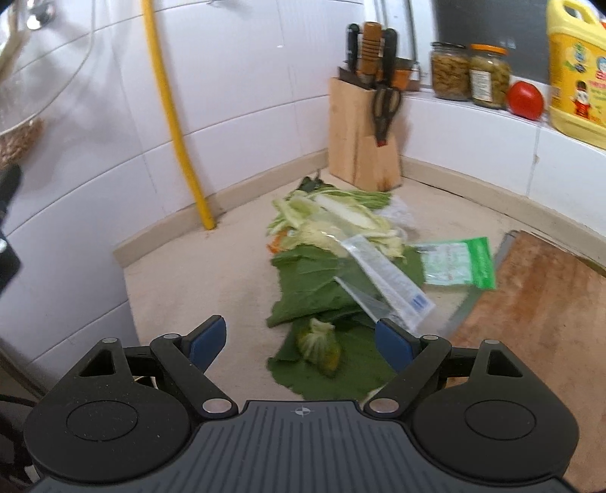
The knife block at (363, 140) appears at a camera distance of 0.456 meters.
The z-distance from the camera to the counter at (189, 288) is 0.376 meters.
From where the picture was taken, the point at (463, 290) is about 0.289 meters away.
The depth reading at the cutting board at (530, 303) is 0.229 meters.
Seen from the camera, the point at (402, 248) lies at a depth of 0.286 meters.
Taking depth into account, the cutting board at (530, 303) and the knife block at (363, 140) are 0.369 meters apart.
